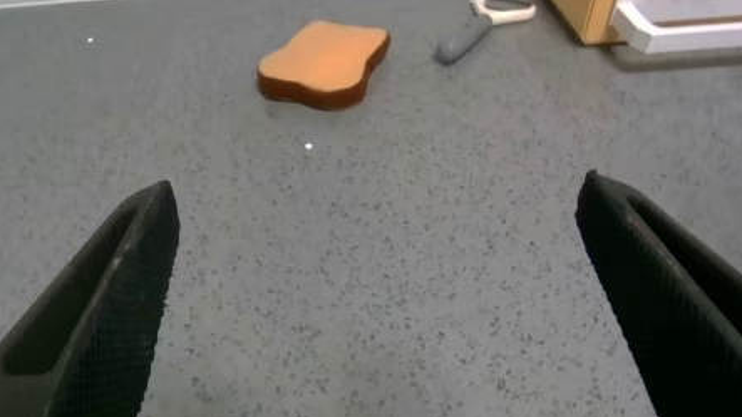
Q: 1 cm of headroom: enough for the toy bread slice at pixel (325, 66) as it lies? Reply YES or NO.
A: NO
